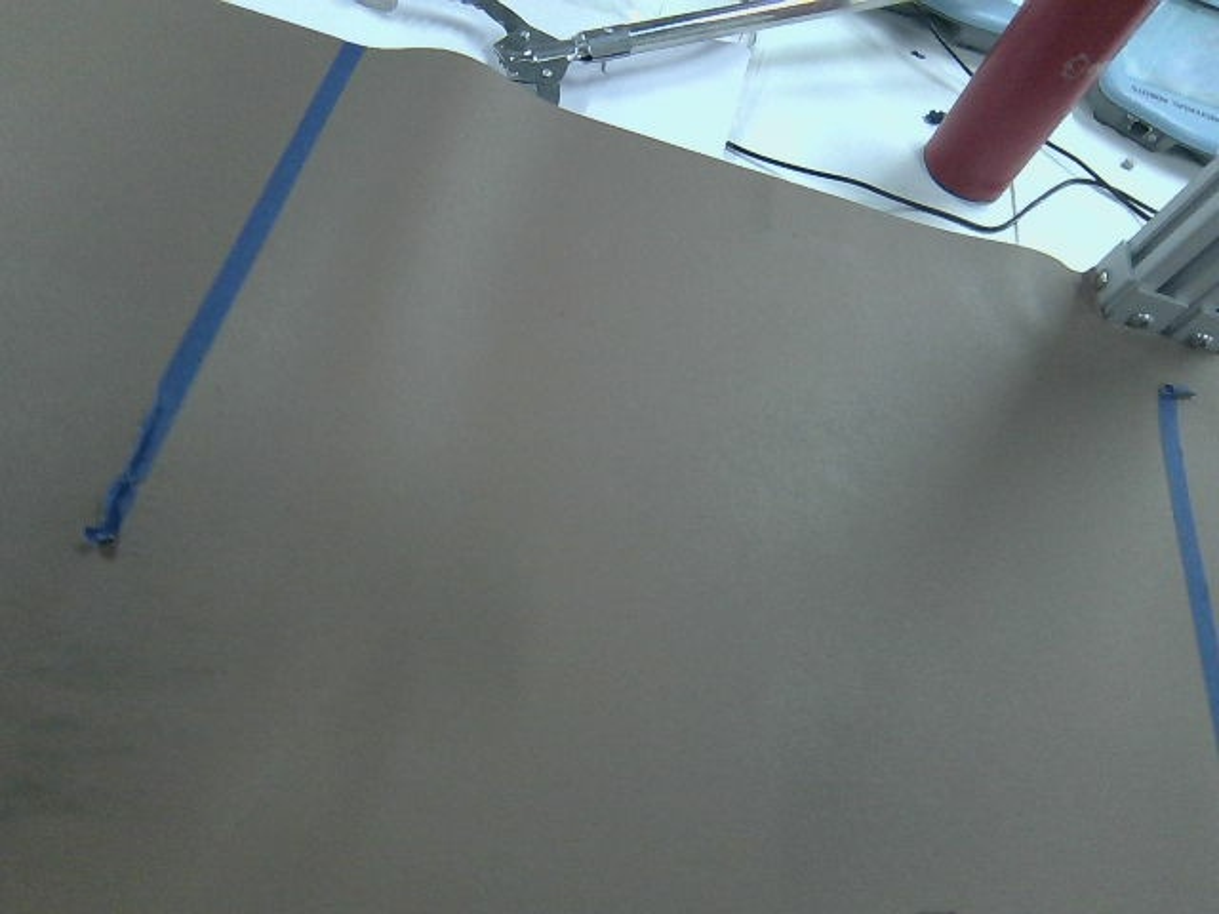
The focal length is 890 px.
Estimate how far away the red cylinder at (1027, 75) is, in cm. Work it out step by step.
True span ≈ 6.1 cm
Opposite edges: (994, 48), (1069, 109)
Apparent span = √((1069 − 994)² + (109 − 48)²) = 97 px
Distance = focal length × true span ÷ apparent span = 890 × 6.1 ÷ 97 = 56.0 cm
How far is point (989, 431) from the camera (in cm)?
37.9
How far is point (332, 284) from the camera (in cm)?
33.8
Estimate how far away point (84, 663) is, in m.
0.255
